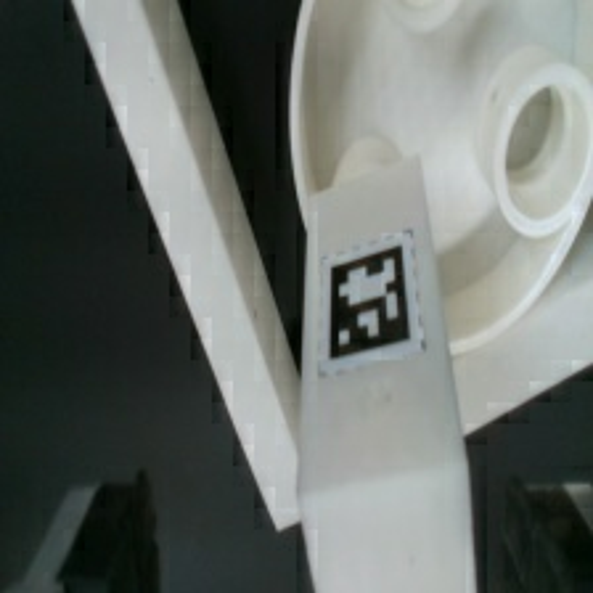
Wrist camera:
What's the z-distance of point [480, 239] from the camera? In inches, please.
6.4 inches

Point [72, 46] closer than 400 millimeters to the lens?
Yes

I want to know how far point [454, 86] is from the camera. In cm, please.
15.0 centimeters

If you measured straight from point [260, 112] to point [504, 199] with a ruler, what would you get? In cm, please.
9.1 centimeters

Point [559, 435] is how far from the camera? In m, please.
0.198 meters

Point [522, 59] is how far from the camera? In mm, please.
136 millimeters

